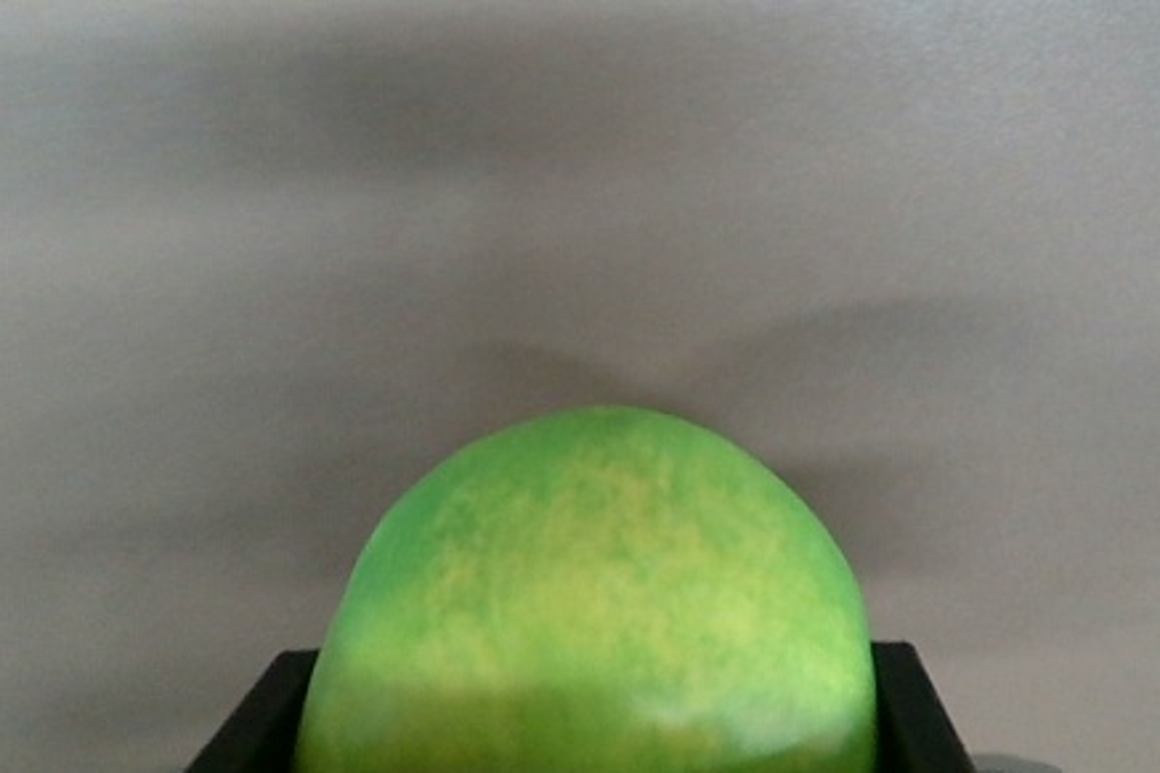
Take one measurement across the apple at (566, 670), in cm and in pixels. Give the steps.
Real span ≈ 7.2 cm
Endpoints: (314, 670), (871, 670)
Span in the image = 871 − 314 = 557 px
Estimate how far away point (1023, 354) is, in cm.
20.2
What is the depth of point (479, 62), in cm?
18.8
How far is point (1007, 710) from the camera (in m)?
0.23
